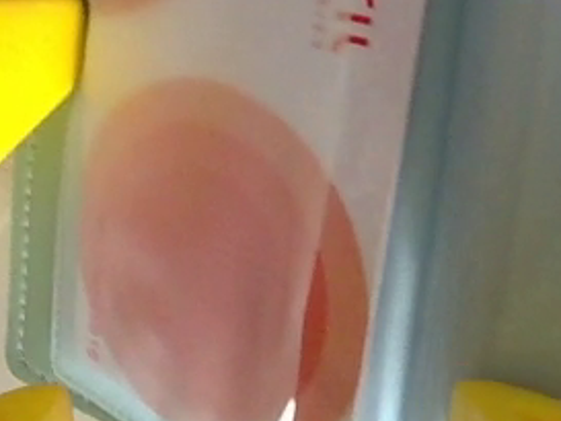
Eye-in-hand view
Prompt: Let me check the distance from the spot at column 266, row 210 to the pale card located at column 214, row 161. No need to be exact.
Response: 1 centimeter.

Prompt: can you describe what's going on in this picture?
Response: it's a blurry close-up of a pale card with big overlapping pinkish-red round shapes, sitting in a light green or bluish holder. bright yellow gripper parts poke in at the corners, and there's a bit of red print near the top.

Prompt: How far from the camera would you say the pale card located at column 214, row 161 is? No need to be exact.
Response: 11 centimeters.

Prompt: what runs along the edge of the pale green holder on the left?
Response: a line of light stitching

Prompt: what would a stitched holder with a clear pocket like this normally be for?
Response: it's normally used to hold and protect cards.

Prompt: Checking: how far is the spot at column 403, row 231 from my camera right now? No need to be exact.
Response: 10 centimeters.

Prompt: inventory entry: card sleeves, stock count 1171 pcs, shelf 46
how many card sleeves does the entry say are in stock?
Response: 1171 pcs

